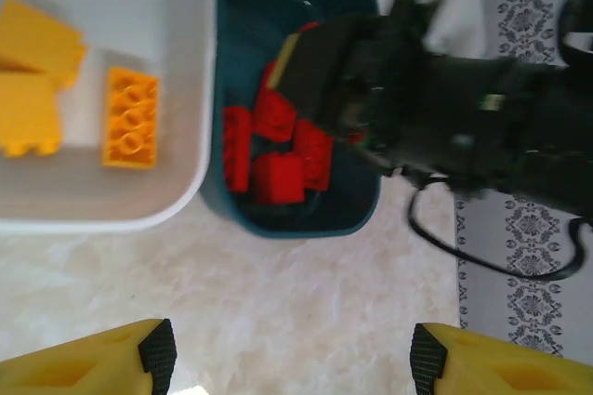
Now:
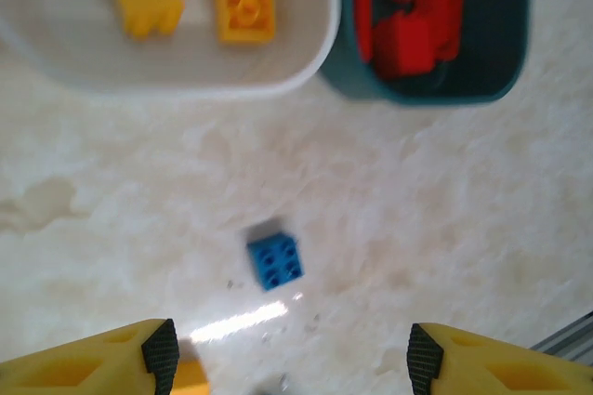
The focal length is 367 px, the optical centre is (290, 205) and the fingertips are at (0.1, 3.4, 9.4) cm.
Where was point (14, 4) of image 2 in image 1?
out of view
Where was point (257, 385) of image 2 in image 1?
out of view
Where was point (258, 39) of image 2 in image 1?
[139, 167]
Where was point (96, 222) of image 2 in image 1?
out of view
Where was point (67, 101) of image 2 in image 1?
out of view
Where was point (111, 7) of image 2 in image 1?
out of view
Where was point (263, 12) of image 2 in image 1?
[146, 145]
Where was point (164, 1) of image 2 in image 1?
[40, 136]
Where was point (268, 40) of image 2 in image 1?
[149, 168]
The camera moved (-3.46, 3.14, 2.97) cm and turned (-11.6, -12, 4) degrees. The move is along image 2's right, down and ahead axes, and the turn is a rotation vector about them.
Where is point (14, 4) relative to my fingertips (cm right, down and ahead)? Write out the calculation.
In image 1: out of view, so can't triangulate
Estimated depth ~ 18.4 cm
Right of the camera ~ -14.0 cm
Down from the camera ~ -10.2 cm
Offset = (right, down, depth) - fingertips = (-14.0, -10.2, 18.4) - (0.1, 3.4, 9.4) = (-14.1, -13.6, 9.0) cm
Between the fingers? no
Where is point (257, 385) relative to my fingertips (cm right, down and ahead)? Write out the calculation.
In image 1: out of view, so can't triangulate
Estimated depth ~ 28.2 cm
Right of the camera = (x - centre x) * depth / focal length = (257 - 290) * 28.2 / 367 = -2.5 cm
Down from the camera = (y - centre y) * depth / focal length = (385 - 205) * 28.2 / 367 = 13.8 cm
Offset = (right, down, depth) - fingertips = (-2.5, 13.8, 28.2) - (0.1, 3.4, 9.4) = (-2.6, 10.4, 18.8) cm
Between the fingers? no
